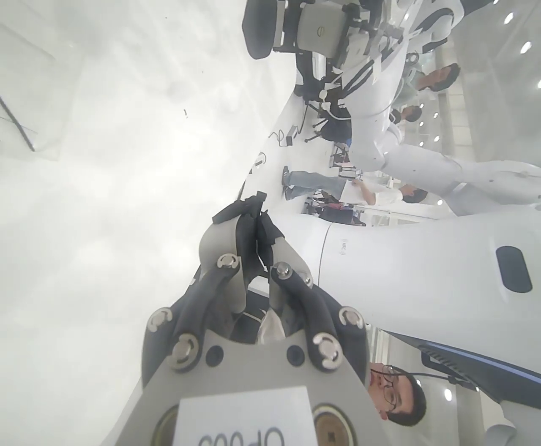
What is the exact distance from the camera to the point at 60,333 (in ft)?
0.682

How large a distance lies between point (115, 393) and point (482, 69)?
7.043 metres

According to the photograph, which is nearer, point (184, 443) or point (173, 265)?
point (184, 443)

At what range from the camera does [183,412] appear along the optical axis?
0.152 feet

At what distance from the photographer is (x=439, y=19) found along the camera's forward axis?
144.2cm

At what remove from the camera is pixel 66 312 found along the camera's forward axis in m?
0.209

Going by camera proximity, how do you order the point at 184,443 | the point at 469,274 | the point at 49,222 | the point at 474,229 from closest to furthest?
the point at 184,443 < the point at 49,222 < the point at 469,274 < the point at 474,229

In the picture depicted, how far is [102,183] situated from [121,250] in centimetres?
8.8

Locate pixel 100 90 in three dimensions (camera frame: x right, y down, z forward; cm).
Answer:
(-16.6, -13.7, 19.6)

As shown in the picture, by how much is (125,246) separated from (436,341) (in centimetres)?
48.7

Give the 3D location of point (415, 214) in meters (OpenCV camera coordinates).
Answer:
(3.369, -0.160, 4.090)

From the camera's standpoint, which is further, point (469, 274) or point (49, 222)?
point (469, 274)

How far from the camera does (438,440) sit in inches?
127.03

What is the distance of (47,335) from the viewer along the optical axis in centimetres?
19.8

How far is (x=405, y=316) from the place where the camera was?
31.8 cm

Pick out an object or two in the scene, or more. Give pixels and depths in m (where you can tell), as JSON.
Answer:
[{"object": "clear box", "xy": [50, 105]}, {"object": "pale table", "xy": [106, 210], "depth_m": 0.222}]

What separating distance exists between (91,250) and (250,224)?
215 millimetres

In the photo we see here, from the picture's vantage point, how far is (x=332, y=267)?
387 millimetres
